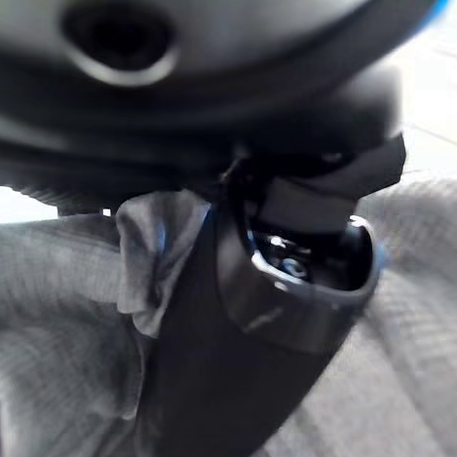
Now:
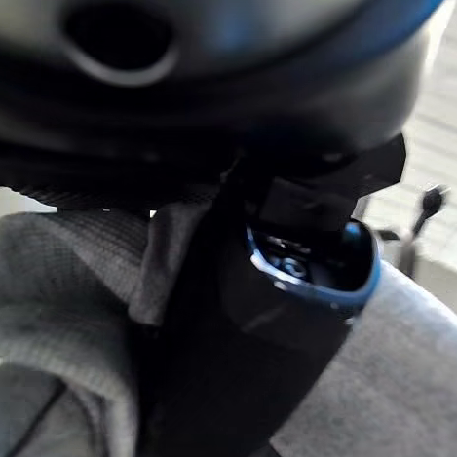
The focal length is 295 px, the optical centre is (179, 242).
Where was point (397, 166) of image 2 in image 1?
on the gripper
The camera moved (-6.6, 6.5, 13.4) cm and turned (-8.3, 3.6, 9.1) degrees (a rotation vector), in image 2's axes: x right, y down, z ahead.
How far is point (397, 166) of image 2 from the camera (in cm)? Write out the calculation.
Match in image 1: it moves with the camera, so can't triangulate
Estimated depth ≈ 8.8 cm
